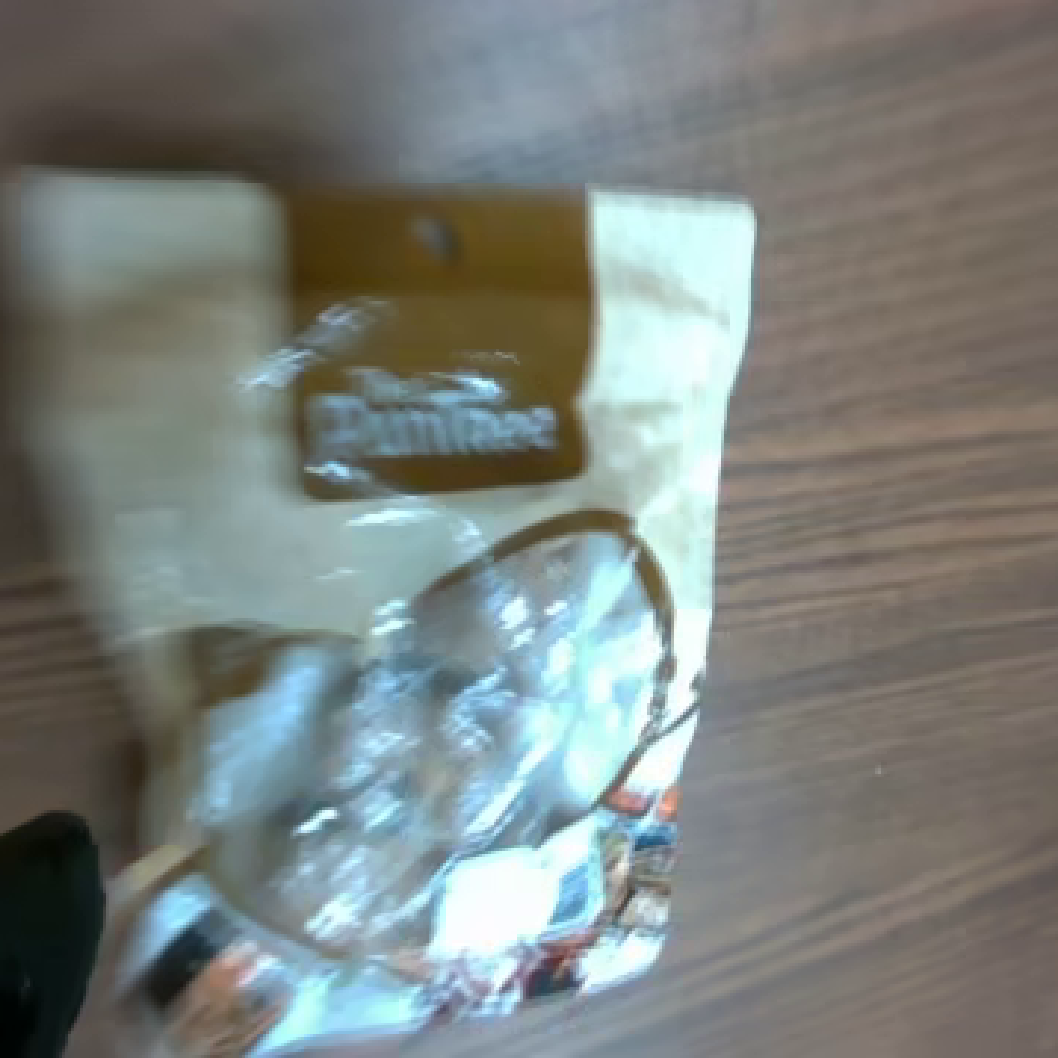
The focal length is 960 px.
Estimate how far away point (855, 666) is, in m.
0.288
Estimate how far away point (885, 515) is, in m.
0.272
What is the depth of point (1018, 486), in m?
0.278
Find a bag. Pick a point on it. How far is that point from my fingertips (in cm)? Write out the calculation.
Where the fingertips would meet: at (582, 868), depth ≈ 9.5 cm
Bag: at (373, 391), depth ≈ 19.9 cm
Ahead = object depth - fingertip depth = 19.9 - 9.5 = 10.4 cm
Right of the fingertips ≈ -4.4 cm
Down from the fingertips ≈ -6.2 cm
Total distance = √(ahead² + right² + down²) = √(10.4² + (-4.4)² + (-6.2)²) = 12.9 cm
